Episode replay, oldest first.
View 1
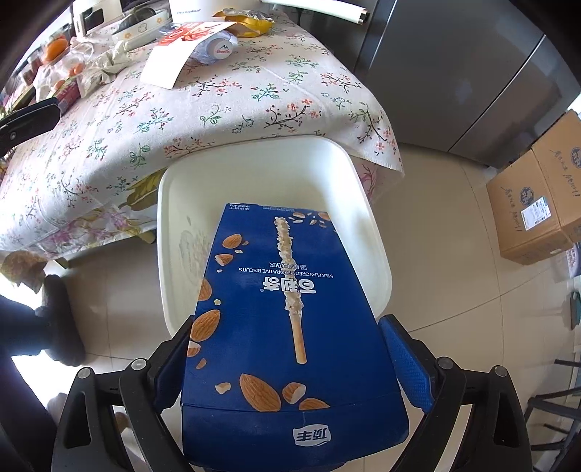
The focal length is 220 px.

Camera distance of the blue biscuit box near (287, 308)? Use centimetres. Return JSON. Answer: {"answer_cm": 10.3}
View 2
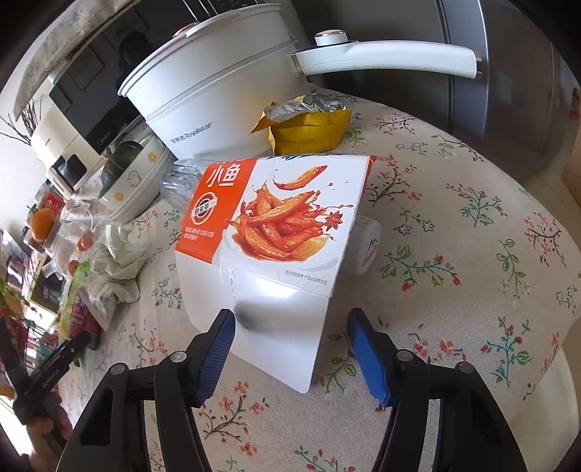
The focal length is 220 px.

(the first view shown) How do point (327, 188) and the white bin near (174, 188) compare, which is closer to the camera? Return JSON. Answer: {"answer": "white bin near (174, 188)"}
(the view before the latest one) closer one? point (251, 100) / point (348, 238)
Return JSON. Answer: {"answer": "point (251, 100)"}
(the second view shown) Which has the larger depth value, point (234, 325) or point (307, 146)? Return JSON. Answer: {"answer": "point (307, 146)"}
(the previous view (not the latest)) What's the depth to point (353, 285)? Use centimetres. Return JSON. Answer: {"answer_cm": 12.0}
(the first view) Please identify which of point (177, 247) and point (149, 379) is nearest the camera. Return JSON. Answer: {"answer": "point (149, 379)"}
